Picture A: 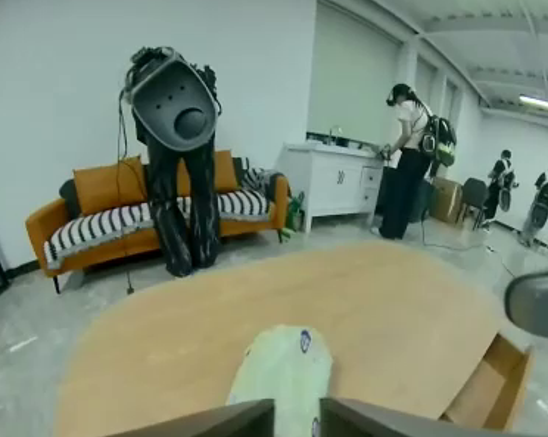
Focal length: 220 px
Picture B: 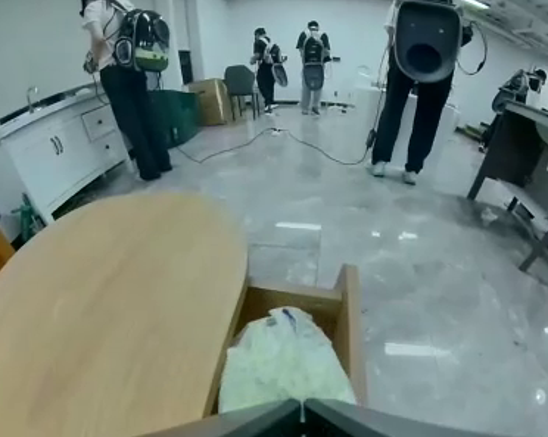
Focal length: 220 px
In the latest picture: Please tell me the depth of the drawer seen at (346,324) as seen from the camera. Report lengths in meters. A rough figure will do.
0.2 m
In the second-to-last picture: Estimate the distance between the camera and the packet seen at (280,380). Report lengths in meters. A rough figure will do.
0.2 m
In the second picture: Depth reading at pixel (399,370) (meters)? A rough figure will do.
0.5 m
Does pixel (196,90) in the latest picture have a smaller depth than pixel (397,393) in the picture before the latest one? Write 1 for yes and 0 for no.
0
